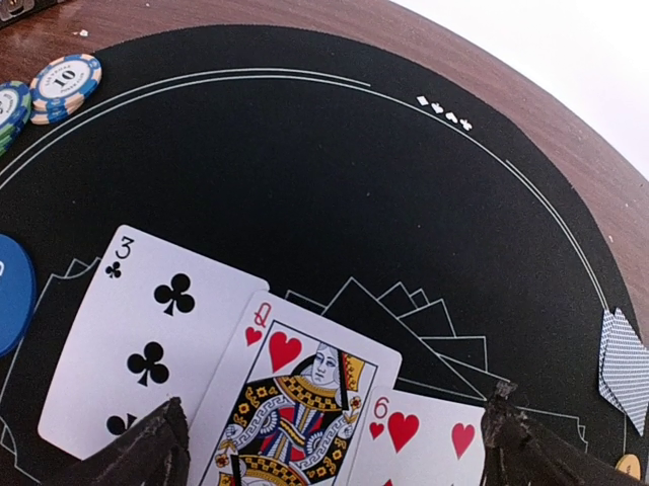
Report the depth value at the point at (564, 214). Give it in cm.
Roughly 20.2 cm
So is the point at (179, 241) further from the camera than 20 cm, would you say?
No
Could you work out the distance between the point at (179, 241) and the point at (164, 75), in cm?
Roughly 9.2 cm
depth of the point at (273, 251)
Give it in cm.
Roughly 12.8 cm
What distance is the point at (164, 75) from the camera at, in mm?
Roughly 146 mm
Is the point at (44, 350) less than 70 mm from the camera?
No
